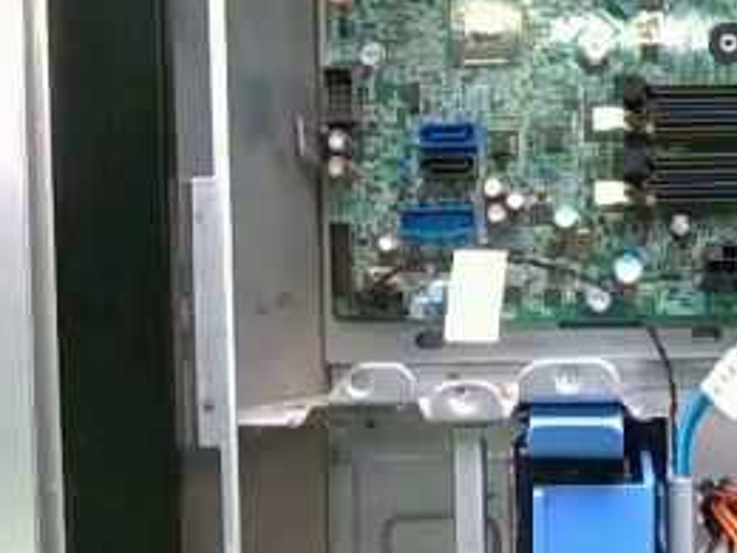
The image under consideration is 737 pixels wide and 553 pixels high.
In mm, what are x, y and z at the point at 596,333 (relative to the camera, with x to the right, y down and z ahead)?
(68, 17, 331)

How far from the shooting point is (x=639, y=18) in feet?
1.076

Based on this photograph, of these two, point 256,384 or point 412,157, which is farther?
point 412,157

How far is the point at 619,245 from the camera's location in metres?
0.324

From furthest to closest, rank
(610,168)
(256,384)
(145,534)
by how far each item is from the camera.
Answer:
(610,168)
(256,384)
(145,534)

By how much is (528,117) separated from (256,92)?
0.082m

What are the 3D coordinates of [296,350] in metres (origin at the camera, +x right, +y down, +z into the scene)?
(-0.019, 0.021, 0.320)

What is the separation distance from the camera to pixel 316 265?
0.340 m

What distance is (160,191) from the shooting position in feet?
0.620

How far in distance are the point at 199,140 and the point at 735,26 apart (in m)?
0.191

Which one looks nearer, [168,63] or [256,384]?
[168,63]

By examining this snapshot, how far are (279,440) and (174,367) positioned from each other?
0.396 ft

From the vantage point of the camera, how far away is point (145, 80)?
19.1 centimetres

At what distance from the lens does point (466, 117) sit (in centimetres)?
33.7

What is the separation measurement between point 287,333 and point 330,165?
5.1cm

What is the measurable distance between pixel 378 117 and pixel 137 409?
17.3 centimetres

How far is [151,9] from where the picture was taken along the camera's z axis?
0.191 meters

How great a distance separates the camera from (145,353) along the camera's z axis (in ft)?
0.617

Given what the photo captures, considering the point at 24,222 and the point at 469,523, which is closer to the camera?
the point at 469,523

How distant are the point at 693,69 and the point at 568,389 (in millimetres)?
169

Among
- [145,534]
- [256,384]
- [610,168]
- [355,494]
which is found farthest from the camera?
[355,494]

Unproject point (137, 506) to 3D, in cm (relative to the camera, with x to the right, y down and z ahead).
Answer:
(-3.7, 3.7, 18.7)

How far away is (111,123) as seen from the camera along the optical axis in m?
0.191
